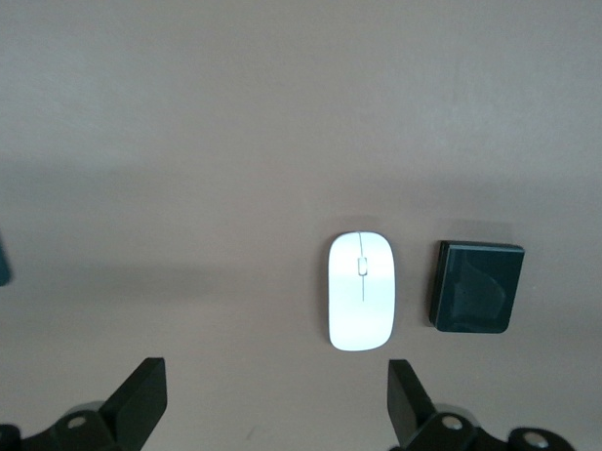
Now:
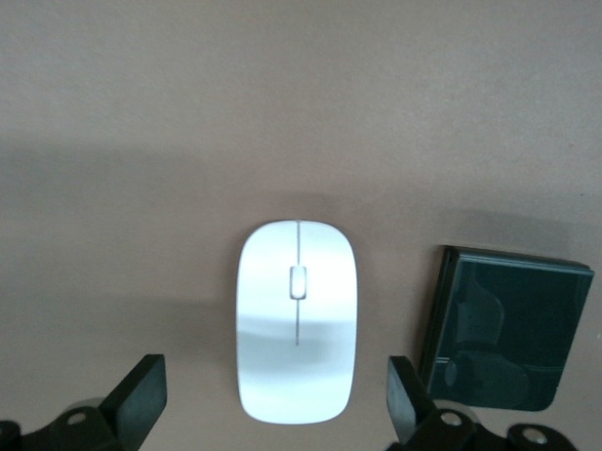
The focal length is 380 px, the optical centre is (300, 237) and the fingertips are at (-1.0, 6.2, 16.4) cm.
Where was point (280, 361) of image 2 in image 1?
[354, 310]
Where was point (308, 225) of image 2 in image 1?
[365, 233]
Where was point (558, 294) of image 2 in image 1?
[506, 264]
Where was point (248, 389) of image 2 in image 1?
[335, 327]
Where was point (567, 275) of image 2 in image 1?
[510, 253]
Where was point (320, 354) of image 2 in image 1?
[375, 305]
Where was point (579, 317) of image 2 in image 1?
[518, 278]
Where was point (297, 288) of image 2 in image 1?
[362, 269]
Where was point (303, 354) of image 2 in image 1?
[366, 305]
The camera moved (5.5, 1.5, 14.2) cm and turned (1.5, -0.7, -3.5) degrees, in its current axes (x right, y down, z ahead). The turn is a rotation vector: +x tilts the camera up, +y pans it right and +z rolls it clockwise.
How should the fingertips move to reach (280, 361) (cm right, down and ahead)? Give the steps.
Match in image 1: (354, 310)
Lens distortion: small
Without the rotation = (354, 310) rotated by (-1.5, 0.7, 3.5) degrees = (354, 324)
Parallax in x = 354 - 280 = 74 px
Pixels from centre = 354 - 300 = 54 px
Depth = (focal length * move right - pixels from centre * move ahead) / parallax = (380 * 5.5 - 54 * 14.2) / 74 = (2090 - 766.8) / 74 = 1323.2 / 74 = 17.9 cm
Right of the camera = (x - centre x) * depth / focal length = (280 - 300) * 17.9 / 380 = -0.9 cm
Down from the camera = (y - centre y) * depth / focal length = (361 - 237) * 17.9 / 380 = 5.8 cm
From the fingertips = (right, down, depth) - fingertips = (-0.9, 5.8, 17.9) - (-1.0, 6.2, 16.4) = (0.1, -0.4, 1.5) cm
Is that point where the fingertips would close? maybe
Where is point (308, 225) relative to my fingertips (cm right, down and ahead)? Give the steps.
Match in image 1: (365, 233)
Lens distortion: small
Without the rotation = (365, 233) rotated by (-1.5, 0.7, 3.5) degrees = (370, 247)
Parallax in x = 370 - 308 = 62 px
Pixels from centre = 370 - 300 = 70 px
Depth = (focal length * move right - pixels from centre * move ahead) / parallax = (380 * 5.5 - 70 * 14.2) / 62 = (2090 - 994) / 62 = 1096 / 62 = 17.7 cm
Right of the camera = (x - centre x) * depth / focal length = (308 - 300) * 17.7 / 380 = 0.4 cm
Down from the camera = (y - centre y) * depth / focal length = (225 - 237) * 17.7 / 380 = -0.6 cm
From the fingertips = (right, down, depth) - fingertips = (0.4, -0.6, 17.7) - (-1.0, 6.2, 16.4) = (1.4, -6.8, 1.3) cm
Is that point where the fingertips would close? no
